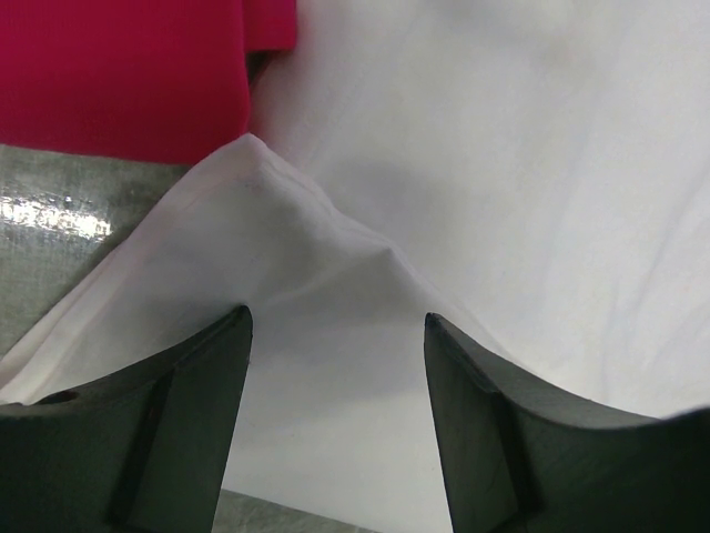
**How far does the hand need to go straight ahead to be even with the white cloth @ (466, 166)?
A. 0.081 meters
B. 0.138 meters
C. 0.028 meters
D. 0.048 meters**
D. 0.048 meters

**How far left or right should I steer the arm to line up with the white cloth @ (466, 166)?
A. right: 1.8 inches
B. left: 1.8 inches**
A. right: 1.8 inches

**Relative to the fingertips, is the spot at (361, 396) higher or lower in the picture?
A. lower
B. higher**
A. lower

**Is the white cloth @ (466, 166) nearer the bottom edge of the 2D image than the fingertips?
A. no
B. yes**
A. no

